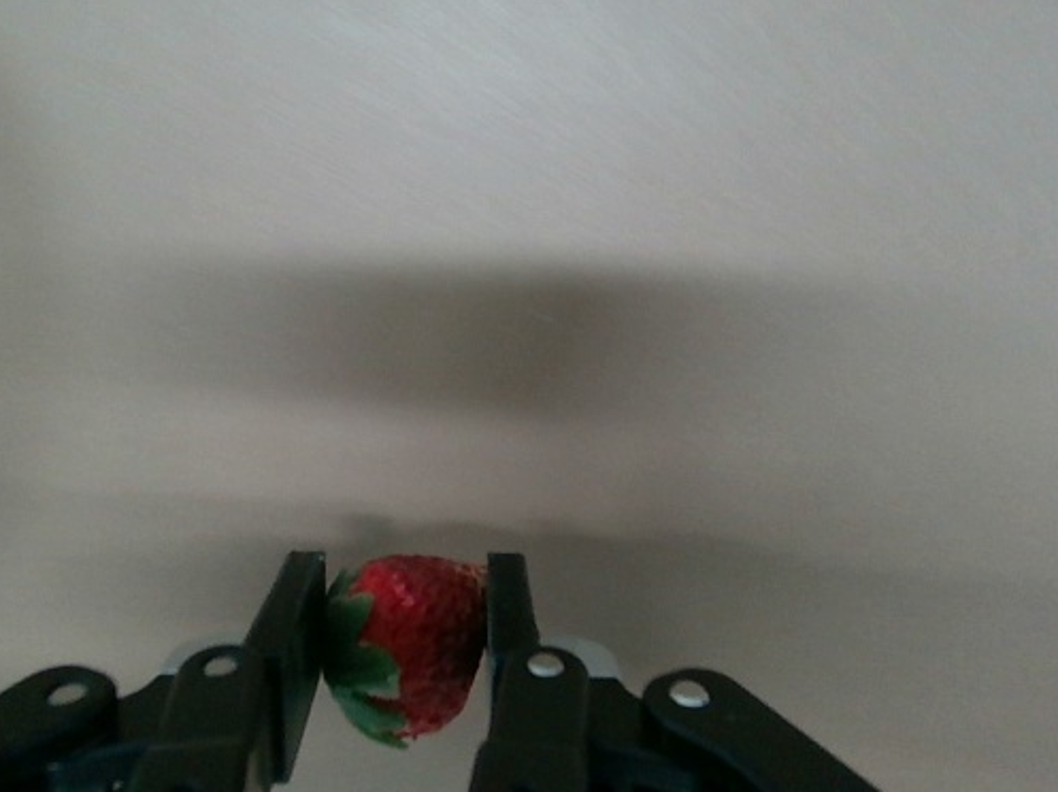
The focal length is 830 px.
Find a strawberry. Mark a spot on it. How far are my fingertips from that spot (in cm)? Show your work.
Where the fingertips would meet: pixel (401, 602), depth ≈ 16.4 cm
Strawberry: pixel (401, 616), depth ≈ 14.1 cm
Ahead = object depth − fingertip depth = 14.1 − 16.4 = -2.3 cm
Right of the fingertips ≈ 0.1 cm
Down from the fingertips ≈ -0.6 cm
Distance = √(ahead² + right² + down²) = √((-2.3)² + 0.1² + (-0.6)²) = 2.4 cm
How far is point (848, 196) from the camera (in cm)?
17.1
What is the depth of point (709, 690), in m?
0.108
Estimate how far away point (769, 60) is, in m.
0.168
